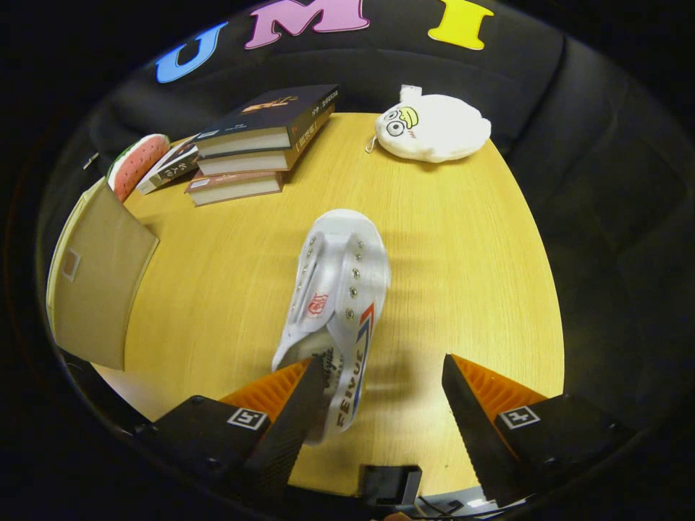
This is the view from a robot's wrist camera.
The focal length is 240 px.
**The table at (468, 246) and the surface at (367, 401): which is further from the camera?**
That's the table at (468, 246).

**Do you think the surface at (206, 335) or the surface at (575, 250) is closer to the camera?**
The surface at (206, 335) is nearer.

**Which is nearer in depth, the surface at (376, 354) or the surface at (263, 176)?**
Closer: the surface at (376, 354)

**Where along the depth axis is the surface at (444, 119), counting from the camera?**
Its depth is about 29.0 cm.

